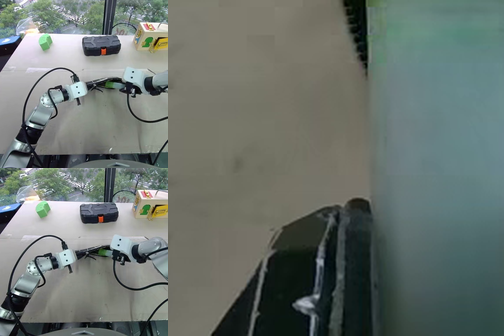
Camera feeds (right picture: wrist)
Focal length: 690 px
Input: Point [487, 70] — depth?
A: 4.2 centimeters B: 9.0 centimeters C: 19.0 centimeters
Output: B
Input: What's the camera depth reading for the pale highlighter at [453, 163]?
A: 8.7 centimeters B: 15.0 centimeters C: 25.8 centimeters
Output: A
Input: Depth of point [272, 303] from the viewer?
A: 11.4 centimeters B: 7.0 centimeters C: 18.5 centimeters
Output: B
Input: Find the distance between point [294, 279] and the camera.
A: 13.9 centimeters B: 7.4 centimeters
Output: B
Input: What depth does the camera see point [323, 322] at?
A: 12.7 centimeters B: 3.7 centimeters C: 6.9 centimeters D: 23.4 centimeters
Output: C
Input: What's the straight distance from the pale highlighter at [453, 163] over to point [487, 272]?
Output: 1.4 centimeters.
